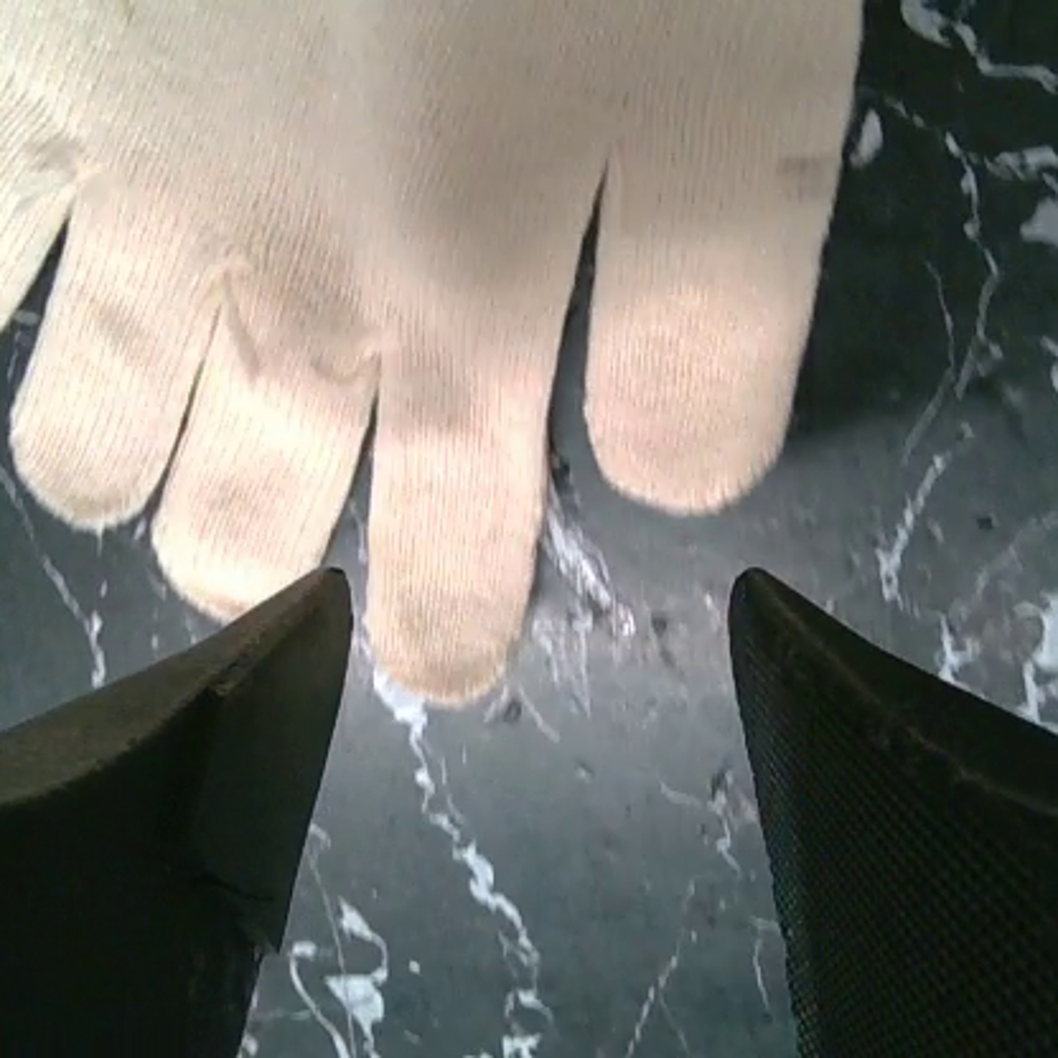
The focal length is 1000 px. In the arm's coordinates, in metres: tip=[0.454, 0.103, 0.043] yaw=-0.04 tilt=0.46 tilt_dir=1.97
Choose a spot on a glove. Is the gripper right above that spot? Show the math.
Glove: pixel (319, 85)
Spot straight below the gripper: (572, 510)
Error right in the image ≈ -0.036 m
Error up in the image ≈ 0.069 m
Image right, in the arm's axes = (cos(yaw), sin(yaw)) = (cos(-0.04), sin(-0.04)) = (0.999, -0.040)
Image up, in the arm's axes = (-sin(yaw), cos(yaw)) = (0.040, 0.999)
Move = error right × image right + error up × image up = -0.036 × (0.999, -0.040) + 0.069 × (0.040, 0.999) = (-0.033, 0.070) m
Goal = tip + move = (0.454, 0.103) + (-0.033, 0.070) = (0.421, 0.173) m
Distance to move = √((-0.033)² + 0.070²) = 0.077 m
Lined up (within 0.02 m)? 0.077 ≥ 0.02, so no
